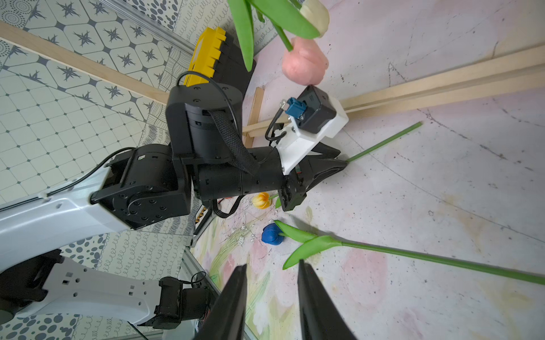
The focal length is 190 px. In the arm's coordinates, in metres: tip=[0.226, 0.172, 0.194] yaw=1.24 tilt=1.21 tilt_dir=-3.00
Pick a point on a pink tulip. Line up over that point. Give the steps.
Pink tulip: at (305, 63)
Spot straight below the gripper: (407, 280)
Error right in the picture ≈ 0.011 m (measured parallel to the ground, though from here the point appears left of the landing spot)
Error up in the picture ≈ 0.180 m
Picture right, in the arm's axes = (cos(yaw), sin(yaw)) = (cos(1.24), sin(1.24)) = (0.325, 0.946)
Picture up, in the arm's axes = (-sin(yaw), cos(yaw)) = (-0.946, 0.325)
Move = error right × picture right + error up × picture up = 0.011 × (0.325, 0.946) + 0.180 × (-0.946, 0.325) = (-0.167, 0.069) m
Target = tip + move = (0.226, 0.172) + (-0.167, 0.069) = (0.059, 0.241) m
Length of the move = √((-0.167)² + 0.069²) = 0.181 m
Already lined up (within 0.02 m)? 0.181 ≥ 0.02, so no
